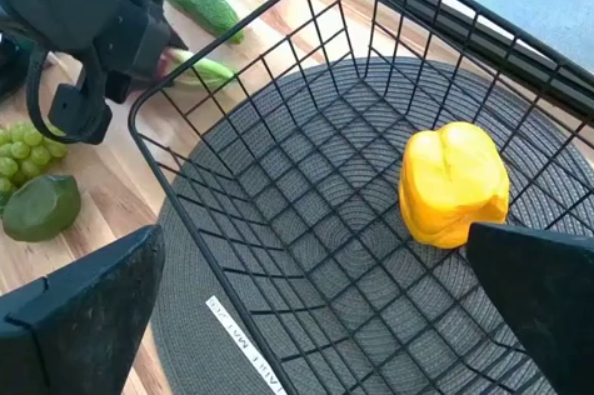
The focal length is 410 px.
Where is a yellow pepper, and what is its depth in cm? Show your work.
Pixel: (450, 185)
Endpoints: (399, 201), (505, 169)
Size in the image = sqrt((505 - 399)^2 + (201 - 169)^2) = 111 px
Physical size: about 7.2 cm
Distance from the camera = focal length * physical size / size in the image = 410 * 7.2 / 111 = 26.6 cm
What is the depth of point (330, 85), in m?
0.402
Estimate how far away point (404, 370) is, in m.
0.289
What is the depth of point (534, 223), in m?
0.308
